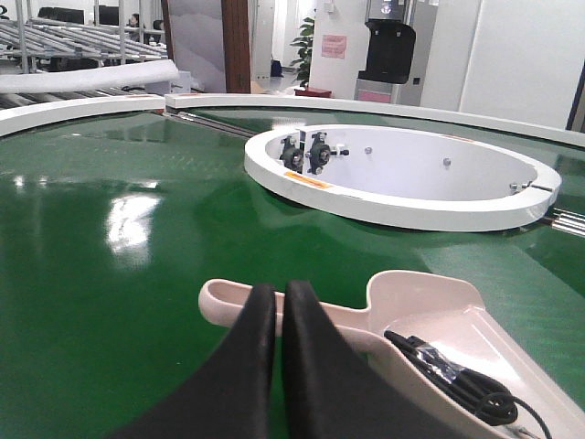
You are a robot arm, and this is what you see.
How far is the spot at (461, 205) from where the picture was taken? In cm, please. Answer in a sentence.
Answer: The spot at (461, 205) lies at roughly 64.2 cm from the camera.
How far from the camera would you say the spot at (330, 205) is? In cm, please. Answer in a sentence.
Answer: The depth of the spot at (330, 205) is 65.6 cm.
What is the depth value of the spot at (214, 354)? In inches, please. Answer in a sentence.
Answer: The estimated depth of the spot at (214, 354) from the camera is 3.3 in.
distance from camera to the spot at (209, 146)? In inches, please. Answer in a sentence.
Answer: Along the camera's viewing axis, the spot at (209, 146) is 39.0 in out.
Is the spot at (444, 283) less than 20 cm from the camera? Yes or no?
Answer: No.
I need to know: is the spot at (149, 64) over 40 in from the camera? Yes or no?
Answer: Yes.
